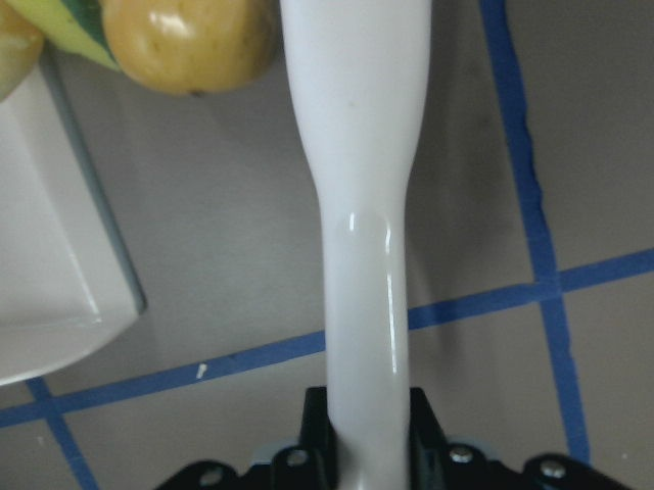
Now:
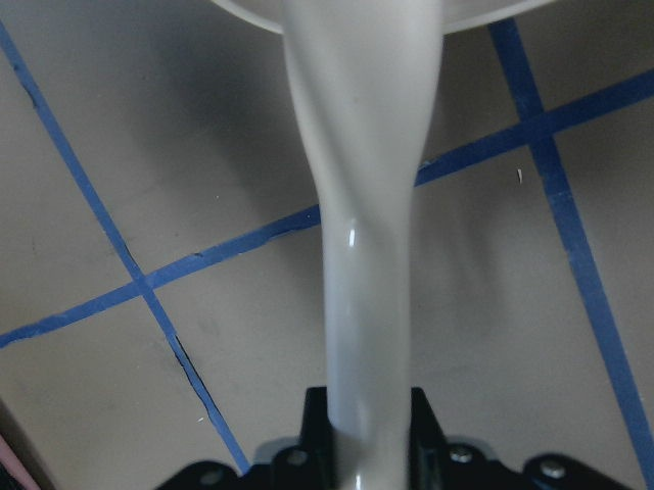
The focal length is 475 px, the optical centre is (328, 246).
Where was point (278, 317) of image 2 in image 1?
out of view
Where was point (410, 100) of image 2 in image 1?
moved
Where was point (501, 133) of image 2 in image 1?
[19, 407]
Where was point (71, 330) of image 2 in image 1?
out of view
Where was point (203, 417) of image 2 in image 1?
out of view
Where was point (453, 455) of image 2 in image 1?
on the gripper
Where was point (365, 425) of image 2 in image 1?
moved
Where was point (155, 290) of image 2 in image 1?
out of view
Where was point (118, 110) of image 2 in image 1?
out of view
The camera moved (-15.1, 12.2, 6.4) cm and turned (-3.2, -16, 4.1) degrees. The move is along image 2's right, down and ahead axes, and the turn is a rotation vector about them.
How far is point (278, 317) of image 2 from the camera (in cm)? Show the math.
Same point in image 1: out of view, so can't triangulate
Depth ≈ 27.4 cm
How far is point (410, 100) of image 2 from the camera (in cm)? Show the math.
Same point in image 1: it moved, so can't triangulate
Depth ≈ 12.6 cm
